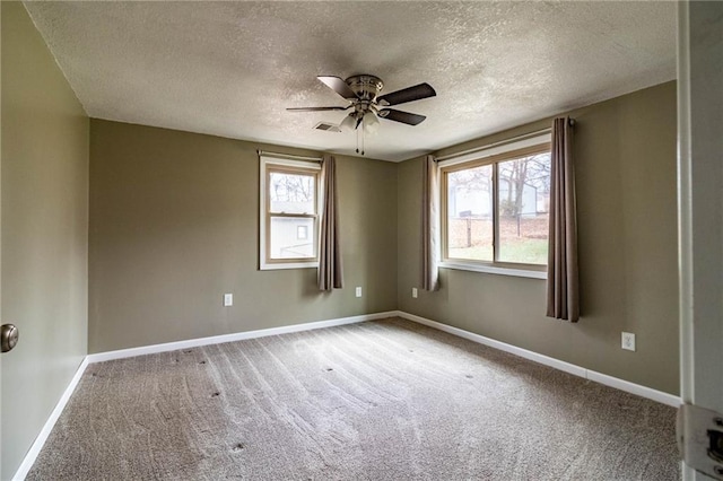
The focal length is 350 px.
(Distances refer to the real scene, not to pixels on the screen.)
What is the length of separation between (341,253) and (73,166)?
2818mm

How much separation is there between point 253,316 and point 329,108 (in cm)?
263

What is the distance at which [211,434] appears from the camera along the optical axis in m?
2.09

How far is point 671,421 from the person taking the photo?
221 cm

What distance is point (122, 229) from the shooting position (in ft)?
11.0

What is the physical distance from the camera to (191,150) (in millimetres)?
3672

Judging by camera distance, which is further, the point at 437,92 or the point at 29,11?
the point at 437,92

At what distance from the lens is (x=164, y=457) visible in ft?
6.15

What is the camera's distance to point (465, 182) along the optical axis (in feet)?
13.6

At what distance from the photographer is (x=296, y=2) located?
164cm

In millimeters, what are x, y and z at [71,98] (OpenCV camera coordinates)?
(-2167, -1060, 2598)

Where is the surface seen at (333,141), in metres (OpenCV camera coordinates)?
(-0.32, -1.15, 4.05)

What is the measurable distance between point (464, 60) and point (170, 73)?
1966mm

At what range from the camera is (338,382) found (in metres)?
2.82

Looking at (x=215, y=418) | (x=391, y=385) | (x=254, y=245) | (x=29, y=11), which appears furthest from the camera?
(x=254, y=245)

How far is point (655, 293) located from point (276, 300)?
3.57 m

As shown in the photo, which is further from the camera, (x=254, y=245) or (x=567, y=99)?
(x=254, y=245)

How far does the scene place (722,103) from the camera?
353 millimetres

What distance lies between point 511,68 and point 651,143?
1.23 m

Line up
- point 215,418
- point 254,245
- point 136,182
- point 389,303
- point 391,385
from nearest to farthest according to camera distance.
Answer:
point 215,418, point 391,385, point 136,182, point 254,245, point 389,303

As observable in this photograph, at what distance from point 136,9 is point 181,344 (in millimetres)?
3018

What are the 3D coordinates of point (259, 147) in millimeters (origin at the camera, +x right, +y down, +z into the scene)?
(-1193, -1087, 4051)

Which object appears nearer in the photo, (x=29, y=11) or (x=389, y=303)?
(x=29, y=11)
